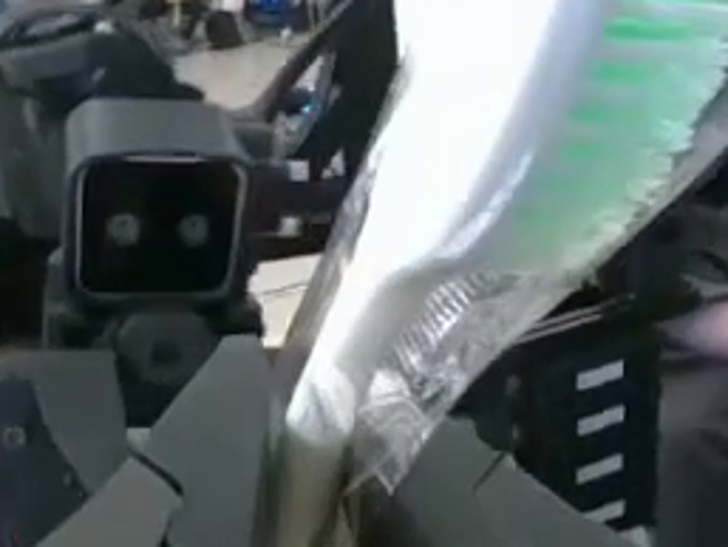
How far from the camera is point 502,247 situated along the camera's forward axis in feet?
0.257

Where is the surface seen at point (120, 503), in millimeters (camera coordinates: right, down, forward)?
(-18, 17, 66)

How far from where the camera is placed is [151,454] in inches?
2.92

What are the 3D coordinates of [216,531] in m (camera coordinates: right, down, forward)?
(-0.010, 0.018, 0.063)

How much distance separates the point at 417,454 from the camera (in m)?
0.079

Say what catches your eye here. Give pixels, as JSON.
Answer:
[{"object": "wrapped toothbrush", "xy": [533, 72]}]

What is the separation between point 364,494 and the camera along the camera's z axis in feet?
0.265

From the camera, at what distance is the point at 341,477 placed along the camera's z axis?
0.276 feet

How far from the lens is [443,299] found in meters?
0.080

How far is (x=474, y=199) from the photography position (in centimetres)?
7.6

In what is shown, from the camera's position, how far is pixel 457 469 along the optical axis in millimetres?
76
